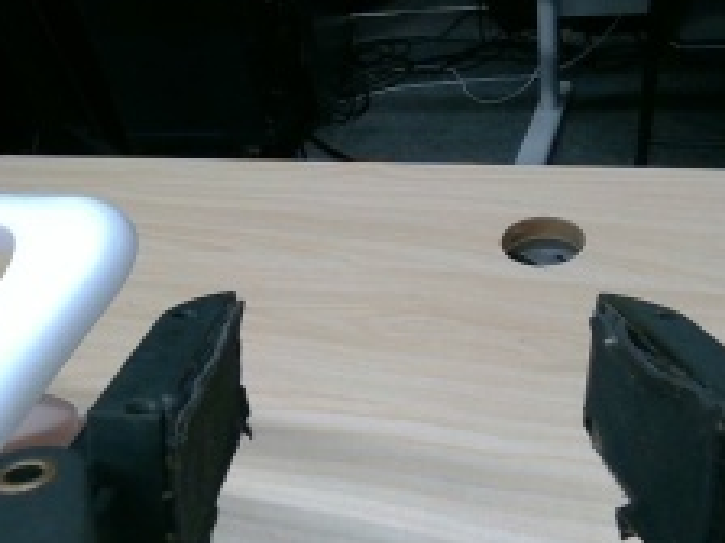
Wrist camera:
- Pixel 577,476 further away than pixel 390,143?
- No.
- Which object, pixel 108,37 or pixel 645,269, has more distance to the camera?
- Pixel 108,37.
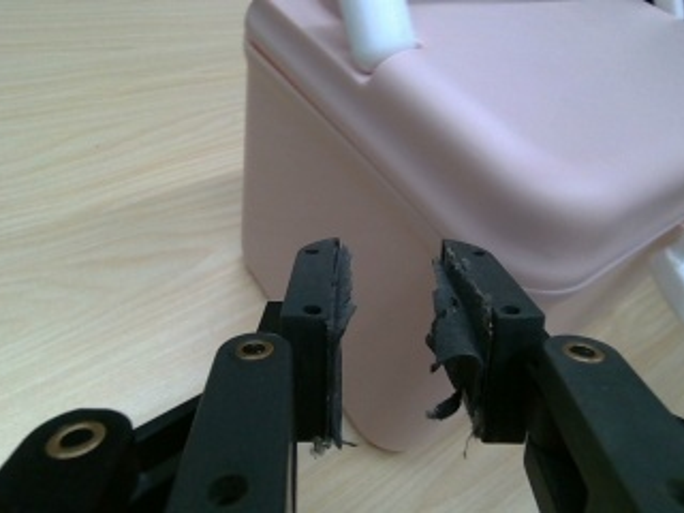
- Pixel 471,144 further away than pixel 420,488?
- No.
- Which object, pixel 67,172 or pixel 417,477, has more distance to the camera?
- Pixel 67,172.
